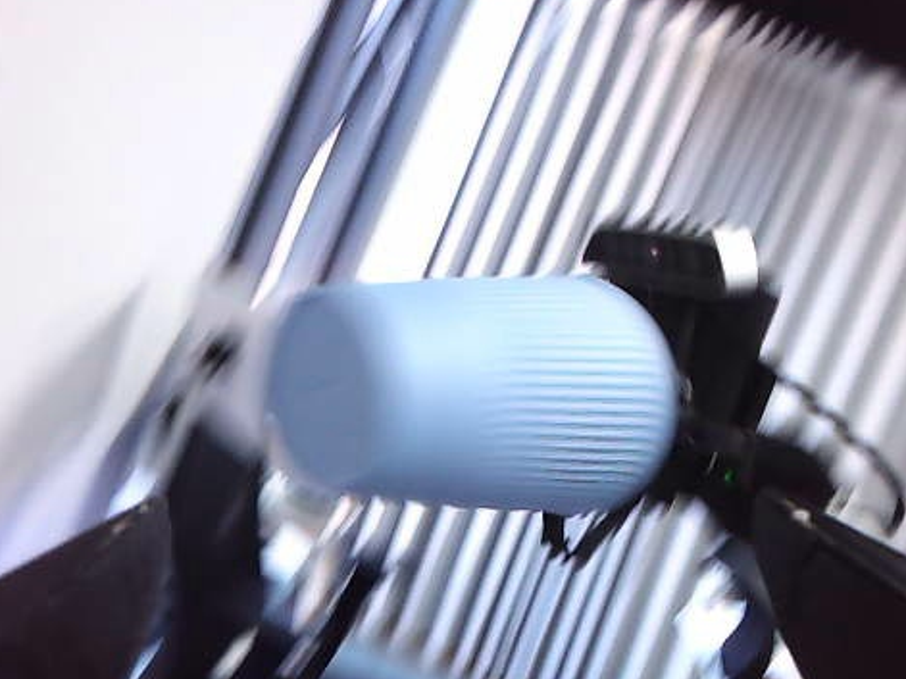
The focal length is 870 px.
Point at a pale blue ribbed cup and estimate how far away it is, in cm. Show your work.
Pixel: (514, 391)
Endpoints: (471, 279), (471, 506)
Size in pixels = 506 − 279 = 227 px
Actual size ≈ 7.9 cm
Distance = focal length × actual size ÷ size in pixels = 870 × 7.9 ÷ 227 = 30.3 cm
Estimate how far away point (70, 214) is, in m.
1.164
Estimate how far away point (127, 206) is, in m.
1.277
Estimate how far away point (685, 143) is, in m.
2.562
